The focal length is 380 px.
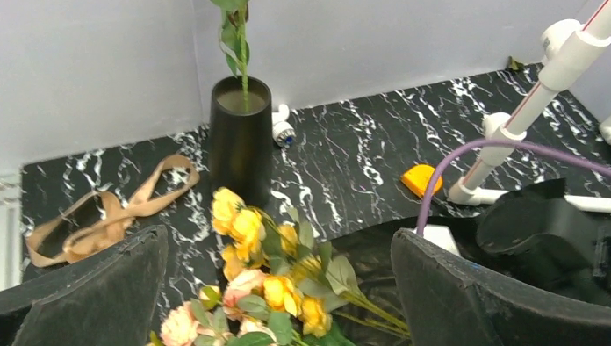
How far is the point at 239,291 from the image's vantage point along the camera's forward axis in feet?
1.518

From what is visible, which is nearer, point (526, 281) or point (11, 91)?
point (526, 281)

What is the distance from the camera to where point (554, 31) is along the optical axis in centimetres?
42.6

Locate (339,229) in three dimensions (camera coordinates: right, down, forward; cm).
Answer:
(5.3, 9.1, 60.8)

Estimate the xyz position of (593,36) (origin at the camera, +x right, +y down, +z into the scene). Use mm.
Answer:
(280, -132, 388)

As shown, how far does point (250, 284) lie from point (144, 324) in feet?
1.179

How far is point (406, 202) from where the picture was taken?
65.3 centimetres

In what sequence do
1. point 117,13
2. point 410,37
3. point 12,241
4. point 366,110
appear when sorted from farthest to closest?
point 366,110
point 410,37
point 12,241
point 117,13

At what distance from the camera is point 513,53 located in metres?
0.874

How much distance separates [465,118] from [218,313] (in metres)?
0.614

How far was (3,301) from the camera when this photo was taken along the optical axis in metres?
0.071

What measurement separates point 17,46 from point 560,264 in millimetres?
628

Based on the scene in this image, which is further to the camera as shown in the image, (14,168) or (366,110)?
(366,110)

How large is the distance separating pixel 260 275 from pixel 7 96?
1.408 feet

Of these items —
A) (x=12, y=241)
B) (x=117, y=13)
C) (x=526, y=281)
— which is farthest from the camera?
(x=12, y=241)

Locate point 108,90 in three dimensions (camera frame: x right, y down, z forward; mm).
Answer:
(-297, -124, 558)

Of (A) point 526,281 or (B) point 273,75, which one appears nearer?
(A) point 526,281

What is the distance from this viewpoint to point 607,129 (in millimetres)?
795

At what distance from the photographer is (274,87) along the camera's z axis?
0.681 m

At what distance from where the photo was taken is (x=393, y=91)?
2.649 feet

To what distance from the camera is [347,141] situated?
0.714 meters

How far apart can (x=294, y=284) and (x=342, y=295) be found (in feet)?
0.198

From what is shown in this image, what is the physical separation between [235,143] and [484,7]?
22.09 inches
